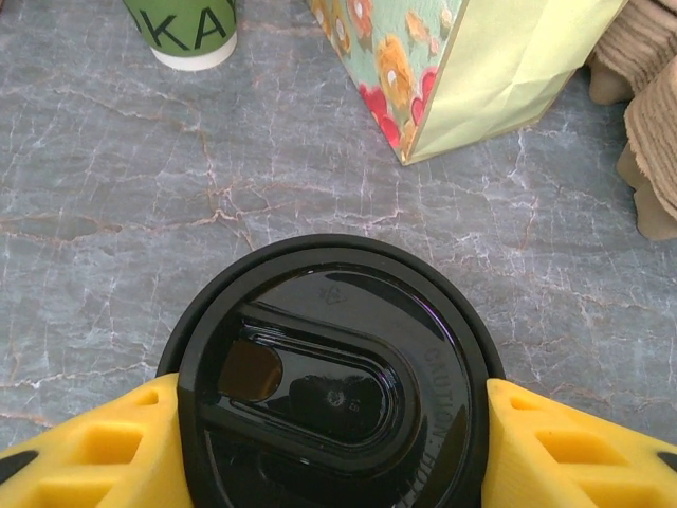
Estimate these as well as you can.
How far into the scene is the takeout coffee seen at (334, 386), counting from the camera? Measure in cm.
About 9.9cm.
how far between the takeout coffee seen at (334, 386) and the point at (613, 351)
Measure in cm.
The distance is about 19.6cm.
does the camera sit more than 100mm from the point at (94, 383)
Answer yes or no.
Yes.
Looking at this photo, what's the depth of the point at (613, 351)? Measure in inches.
8.8in from the camera.
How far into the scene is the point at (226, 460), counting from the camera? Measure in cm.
8.9cm from the camera.
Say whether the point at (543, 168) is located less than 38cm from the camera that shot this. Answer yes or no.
Yes.
